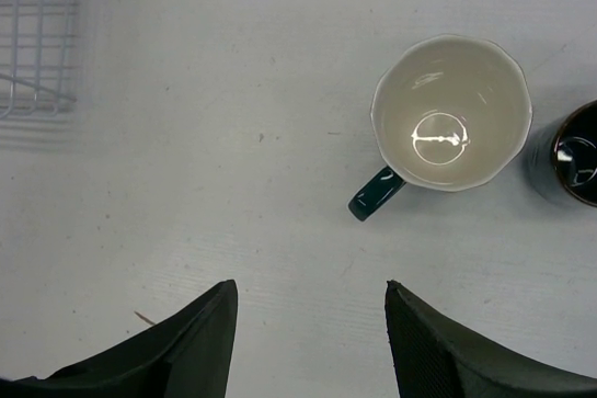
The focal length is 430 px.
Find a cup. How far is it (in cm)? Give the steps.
Position in the image: (450, 107)
Opposite edges: (409, 49), (451, 191)
Apparent size = sqrt((451 - 409)^2 + (191 - 49)^2) = 148 px
Physical size ≈ 7.9 cm
Distance = focal length * physical size / apparent size = 430 * 7.9 / 148 = 23.0 cm
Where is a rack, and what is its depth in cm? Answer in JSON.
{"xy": [14, 14], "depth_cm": 41.3}
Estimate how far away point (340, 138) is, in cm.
35.0
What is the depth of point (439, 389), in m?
0.082
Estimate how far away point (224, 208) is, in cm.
37.6
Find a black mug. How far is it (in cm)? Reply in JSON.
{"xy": [592, 159], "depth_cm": 30.0}
